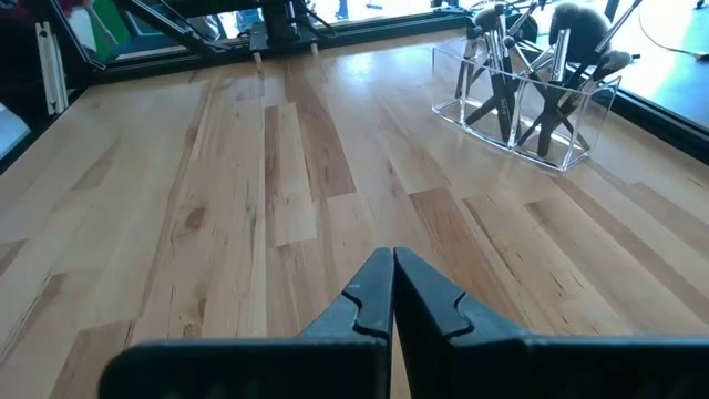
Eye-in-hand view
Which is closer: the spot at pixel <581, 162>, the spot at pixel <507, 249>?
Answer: The spot at pixel <507, 249>
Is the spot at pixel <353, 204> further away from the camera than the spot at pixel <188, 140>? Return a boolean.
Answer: False
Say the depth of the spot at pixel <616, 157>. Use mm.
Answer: 349 millimeters
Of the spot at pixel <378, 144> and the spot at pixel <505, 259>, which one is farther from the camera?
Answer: The spot at pixel <378, 144>
